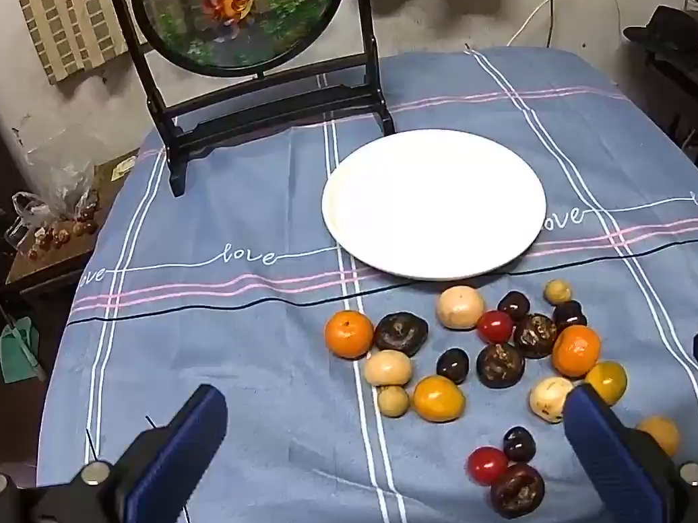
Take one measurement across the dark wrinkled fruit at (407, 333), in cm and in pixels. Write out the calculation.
Actual span ≈ 4.7 cm
Edges: (376, 326), (425, 338)
Span in pixels = √((425 - 376)² + (338 - 326)²) = 50 px
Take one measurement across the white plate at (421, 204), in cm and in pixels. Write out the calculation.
Actual span ≈ 26.0 cm
Edges: (322, 204), (545, 204)
Span in pixels = 545 - 322 = 223 px
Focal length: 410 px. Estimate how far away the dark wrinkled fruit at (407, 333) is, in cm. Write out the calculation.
Depth = focal length · actual span / span in pixels = 410 · 4.7 / 50 = 38.5 cm
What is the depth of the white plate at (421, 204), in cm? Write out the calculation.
Depth = focal length · actual span / span in pixels = 410 · 26.0 / 223 = 47.8 cm
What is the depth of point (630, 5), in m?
1.08
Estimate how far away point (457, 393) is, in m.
0.33
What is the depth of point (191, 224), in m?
0.52
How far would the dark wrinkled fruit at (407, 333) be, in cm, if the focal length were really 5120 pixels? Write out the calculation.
Depth = focal length · actual span / span in pixels = 5120 · 4.7 / 50 = 481.3 cm
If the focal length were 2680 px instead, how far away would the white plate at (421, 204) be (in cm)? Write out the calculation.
Depth = focal length · actual span / span in pixels = 2680 · 26.0 / 223 = 312.5 cm
